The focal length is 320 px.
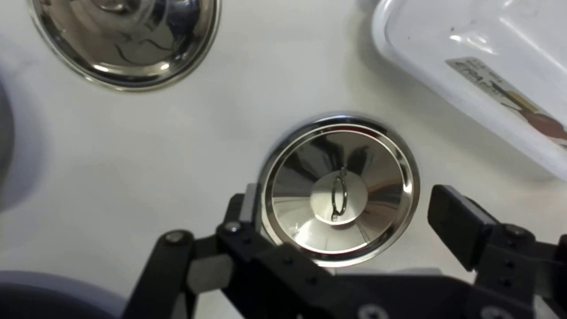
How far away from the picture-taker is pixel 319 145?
0.634 ft

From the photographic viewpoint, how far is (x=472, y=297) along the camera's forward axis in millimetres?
77

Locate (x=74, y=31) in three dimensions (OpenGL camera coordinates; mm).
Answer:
(-108, 66, -167)

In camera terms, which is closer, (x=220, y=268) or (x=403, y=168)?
(x=220, y=268)

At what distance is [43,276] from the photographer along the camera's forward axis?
209mm

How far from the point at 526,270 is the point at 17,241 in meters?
0.258

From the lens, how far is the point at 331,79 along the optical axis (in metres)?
0.184

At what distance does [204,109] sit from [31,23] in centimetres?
9.5

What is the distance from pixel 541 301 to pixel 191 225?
0.176m

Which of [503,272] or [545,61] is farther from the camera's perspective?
[545,61]

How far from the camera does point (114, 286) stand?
21.6 cm

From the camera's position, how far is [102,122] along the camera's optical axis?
0.183 m

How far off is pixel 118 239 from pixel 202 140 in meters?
0.086

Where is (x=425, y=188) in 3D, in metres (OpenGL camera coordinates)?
(0.089, -0.017, -0.207)

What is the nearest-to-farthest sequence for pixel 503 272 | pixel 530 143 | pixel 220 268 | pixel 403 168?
pixel 503 272
pixel 220 268
pixel 530 143
pixel 403 168

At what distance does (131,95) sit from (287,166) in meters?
0.096

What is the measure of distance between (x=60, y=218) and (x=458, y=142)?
248mm

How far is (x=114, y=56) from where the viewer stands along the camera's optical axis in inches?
6.77

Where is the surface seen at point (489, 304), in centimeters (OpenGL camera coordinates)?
(4.7, -3.3, -7.5)

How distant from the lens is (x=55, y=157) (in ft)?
0.616

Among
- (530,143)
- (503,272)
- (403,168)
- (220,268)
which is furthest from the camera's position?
(403,168)

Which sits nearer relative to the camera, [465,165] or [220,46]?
[220,46]

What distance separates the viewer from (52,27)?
6.49 inches
